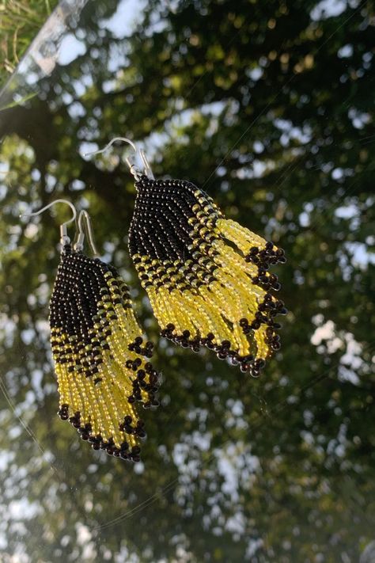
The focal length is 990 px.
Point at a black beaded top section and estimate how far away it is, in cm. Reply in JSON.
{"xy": [165, 218], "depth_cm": 26.1}
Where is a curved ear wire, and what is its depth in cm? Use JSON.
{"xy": [126, 159], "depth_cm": 27.8}
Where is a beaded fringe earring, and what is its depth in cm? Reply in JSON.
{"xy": [99, 349], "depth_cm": 26.3}
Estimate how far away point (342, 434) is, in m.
0.236
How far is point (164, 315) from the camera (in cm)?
25.7
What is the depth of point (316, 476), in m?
0.236
